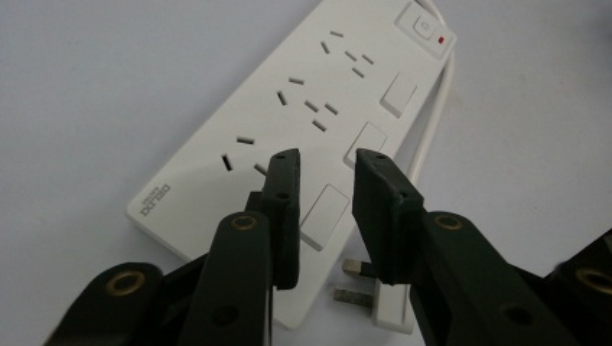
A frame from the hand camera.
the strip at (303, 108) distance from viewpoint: 16.3 cm
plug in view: YES
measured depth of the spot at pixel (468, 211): 21.1 cm
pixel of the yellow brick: not in frame
